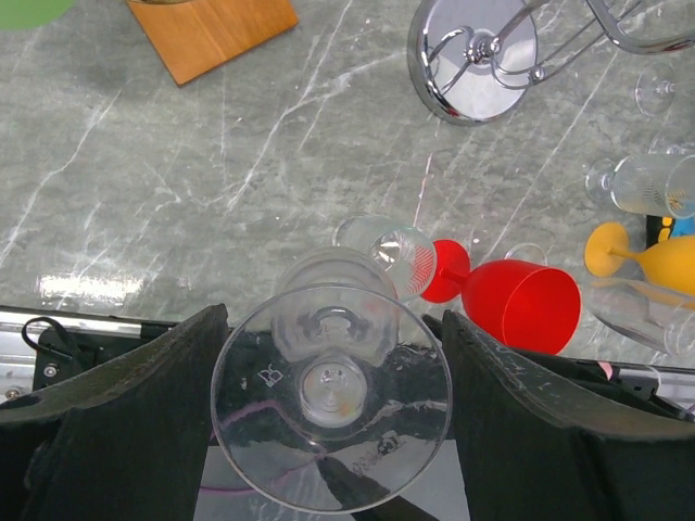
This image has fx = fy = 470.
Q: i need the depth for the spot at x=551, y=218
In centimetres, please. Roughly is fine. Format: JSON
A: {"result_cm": 58}
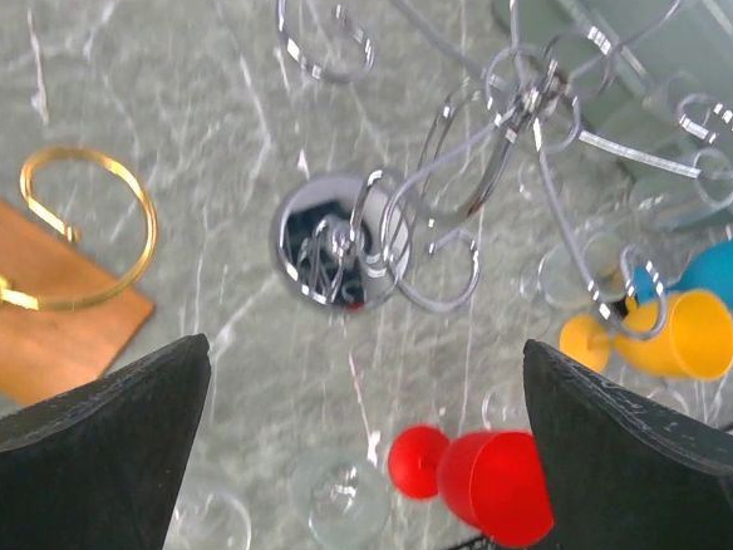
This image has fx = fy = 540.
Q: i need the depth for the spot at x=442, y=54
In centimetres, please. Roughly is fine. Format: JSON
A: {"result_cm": 65}
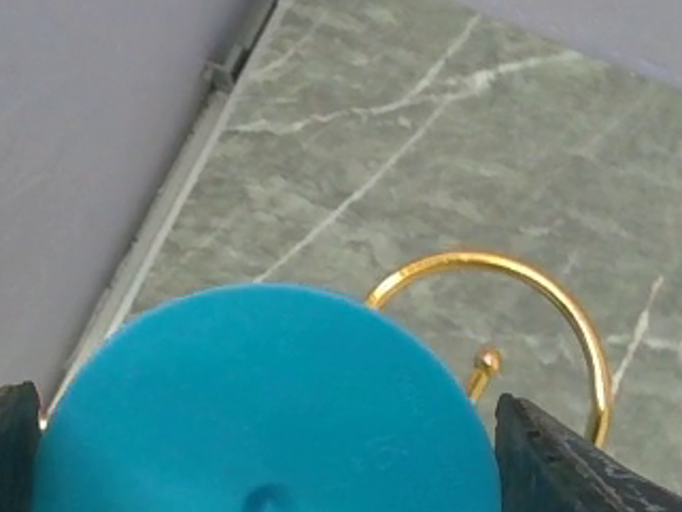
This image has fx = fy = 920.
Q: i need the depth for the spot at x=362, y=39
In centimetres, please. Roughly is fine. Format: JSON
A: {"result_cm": 60}
